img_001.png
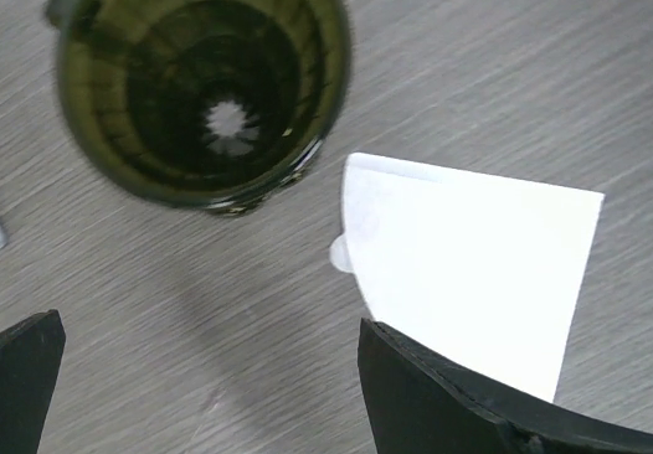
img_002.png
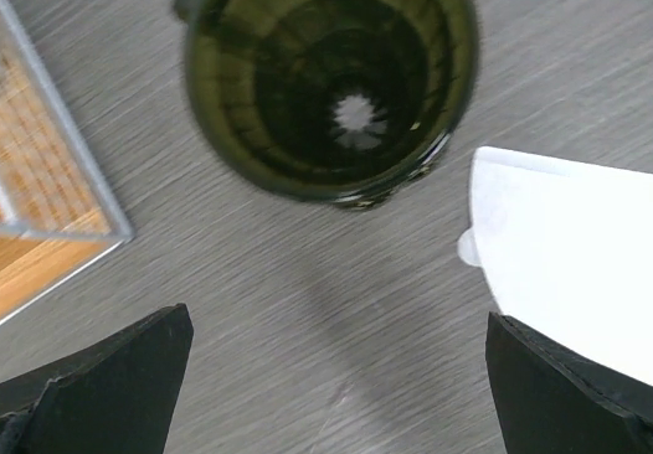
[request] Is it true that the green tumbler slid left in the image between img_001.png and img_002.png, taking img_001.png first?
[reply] no
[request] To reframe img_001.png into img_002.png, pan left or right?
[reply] left
